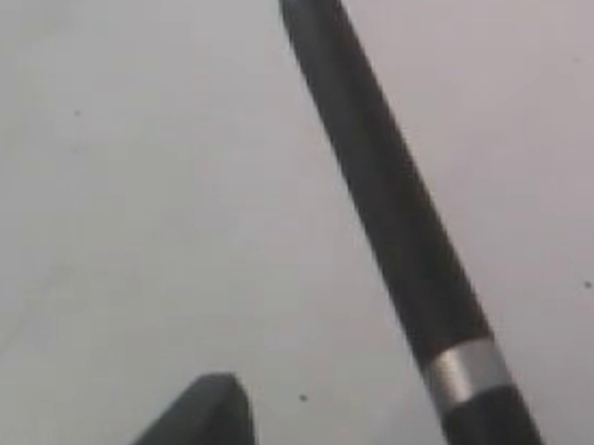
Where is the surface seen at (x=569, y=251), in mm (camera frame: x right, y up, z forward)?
(42, -5, 161)

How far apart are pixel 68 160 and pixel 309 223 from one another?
40 millimetres

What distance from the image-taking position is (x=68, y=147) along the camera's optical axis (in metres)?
0.175

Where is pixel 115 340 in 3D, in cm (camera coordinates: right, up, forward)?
(-2.5, -1.7, 15.8)

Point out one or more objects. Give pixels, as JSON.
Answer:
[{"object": "brush", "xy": [396, 214]}]

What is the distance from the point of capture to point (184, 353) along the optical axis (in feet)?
0.512

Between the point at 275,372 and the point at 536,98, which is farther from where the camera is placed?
the point at 536,98

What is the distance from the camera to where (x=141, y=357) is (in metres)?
0.156

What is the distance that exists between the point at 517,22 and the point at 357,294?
2.39 inches

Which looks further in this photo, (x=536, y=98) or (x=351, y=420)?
(x=536, y=98)

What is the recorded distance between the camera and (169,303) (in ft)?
0.525

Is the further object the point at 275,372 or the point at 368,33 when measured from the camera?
the point at 368,33

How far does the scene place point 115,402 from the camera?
15.3 centimetres

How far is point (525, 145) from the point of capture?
0.563 ft

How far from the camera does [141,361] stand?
156 millimetres

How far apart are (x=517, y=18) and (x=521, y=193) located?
0.121 feet

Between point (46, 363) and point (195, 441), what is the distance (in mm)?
59

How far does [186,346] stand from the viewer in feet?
0.514
